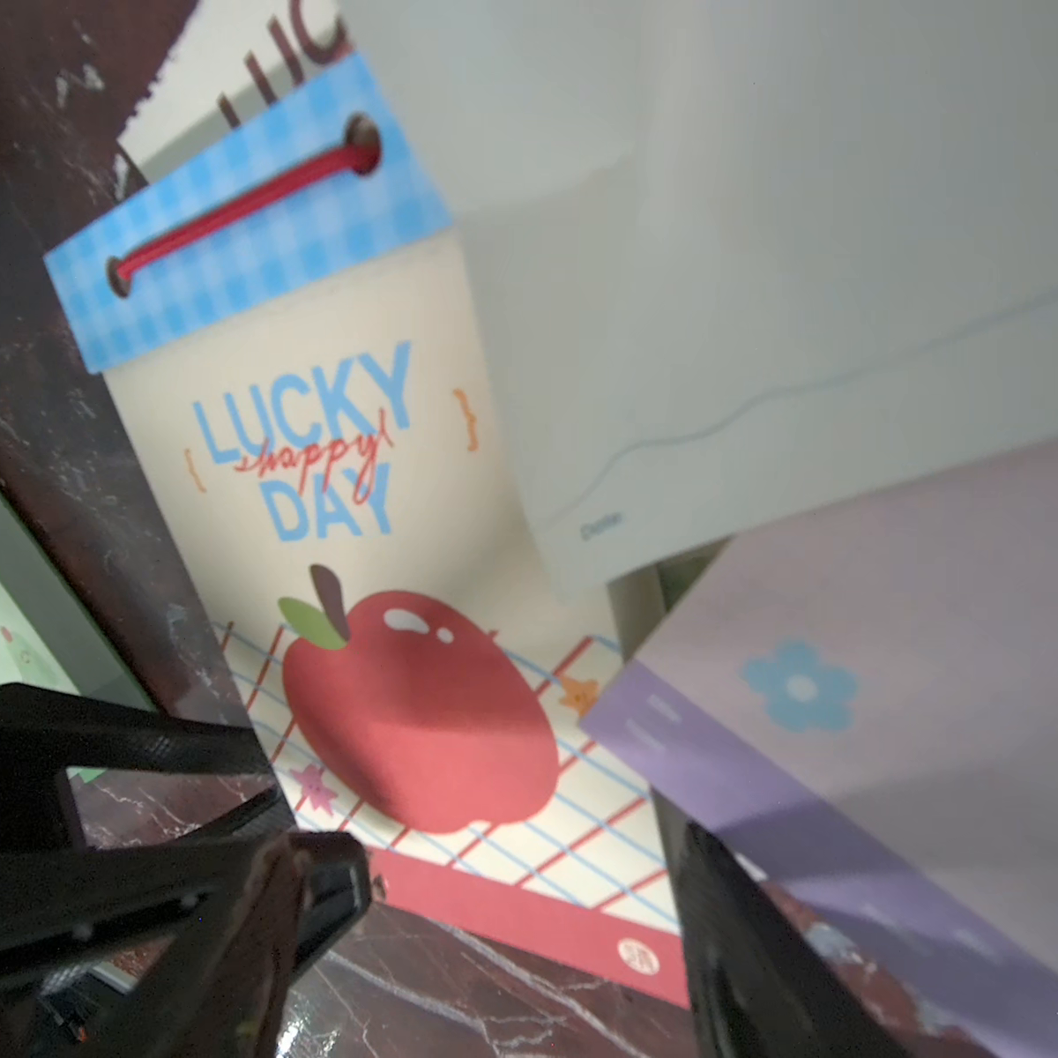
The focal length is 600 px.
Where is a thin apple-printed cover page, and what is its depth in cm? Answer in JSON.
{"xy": [420, 674], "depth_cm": 10.4}
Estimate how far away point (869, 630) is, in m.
0.069
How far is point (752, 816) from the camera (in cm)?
8.7
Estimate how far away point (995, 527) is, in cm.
6.0
